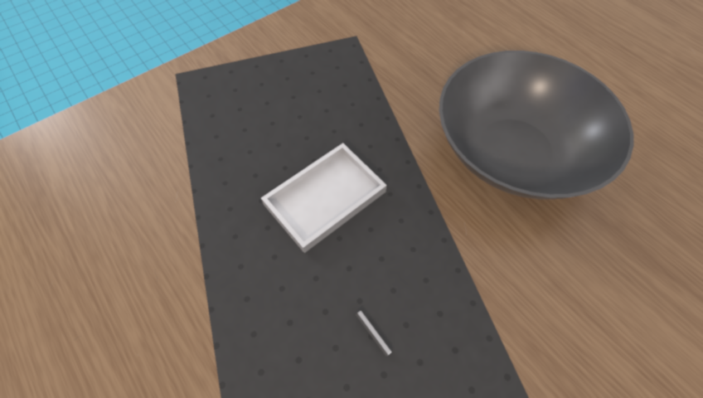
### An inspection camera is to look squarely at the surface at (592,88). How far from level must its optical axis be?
23 deg.

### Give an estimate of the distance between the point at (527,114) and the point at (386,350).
274 mm.

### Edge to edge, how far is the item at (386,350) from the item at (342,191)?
68 mm.

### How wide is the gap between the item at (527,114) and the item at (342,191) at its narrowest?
65 mm.

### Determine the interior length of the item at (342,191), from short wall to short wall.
86 mm.

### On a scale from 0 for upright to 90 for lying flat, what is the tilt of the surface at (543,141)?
90 deg.

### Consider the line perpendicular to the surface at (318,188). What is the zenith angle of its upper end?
0 deg.

